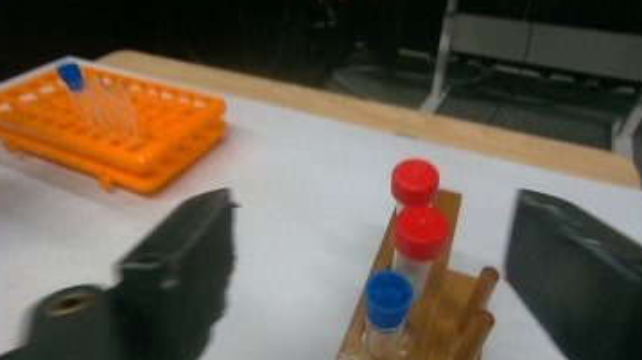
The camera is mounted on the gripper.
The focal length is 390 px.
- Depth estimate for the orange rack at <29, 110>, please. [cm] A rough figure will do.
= 40
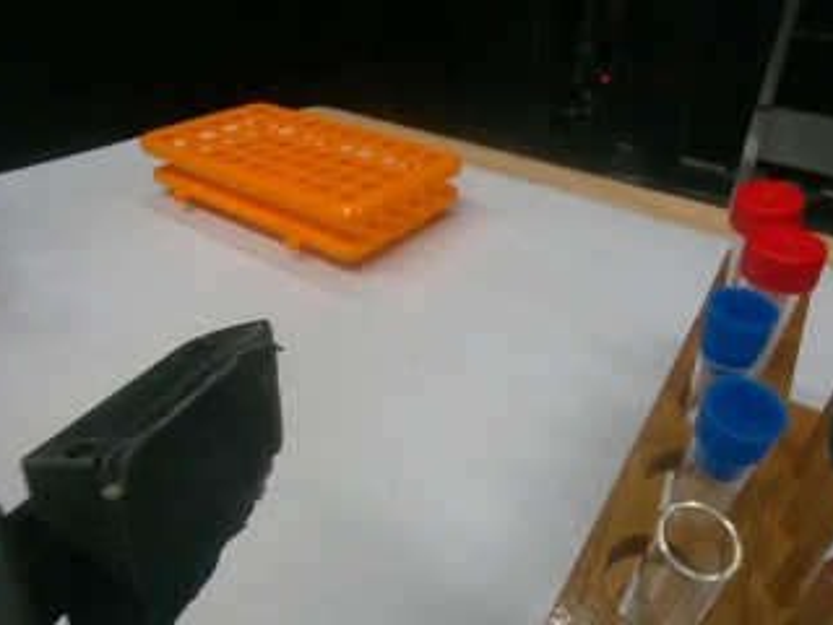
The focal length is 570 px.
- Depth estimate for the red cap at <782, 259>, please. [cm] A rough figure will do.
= 15
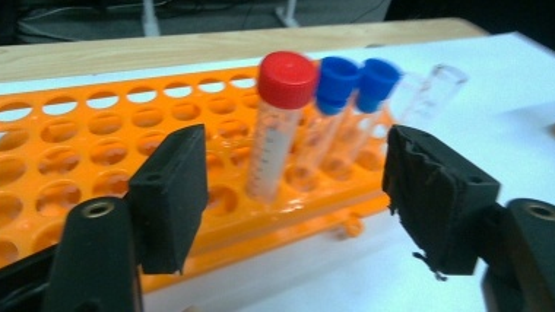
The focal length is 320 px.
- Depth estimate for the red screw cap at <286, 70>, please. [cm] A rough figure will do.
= 11
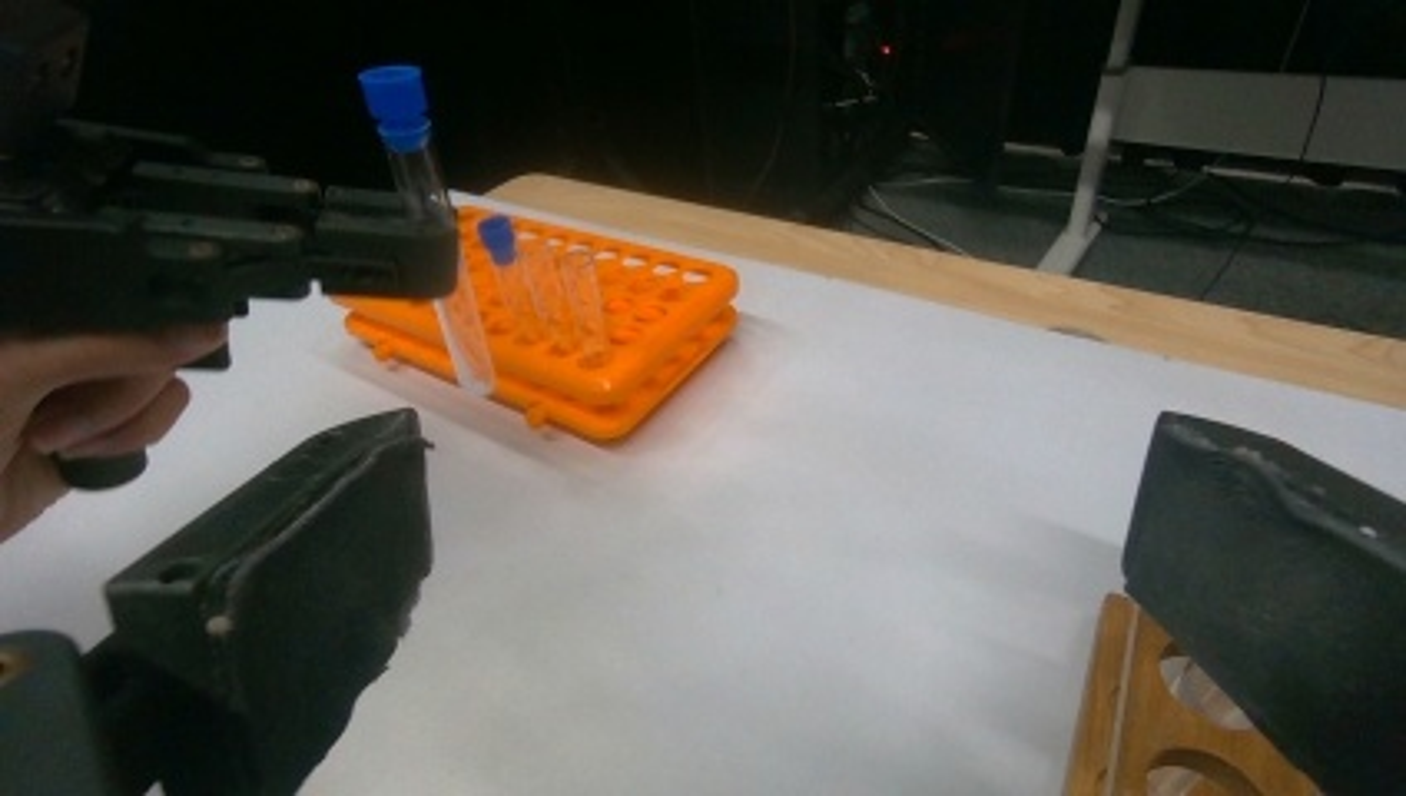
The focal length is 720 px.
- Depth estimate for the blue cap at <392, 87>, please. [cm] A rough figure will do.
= 20
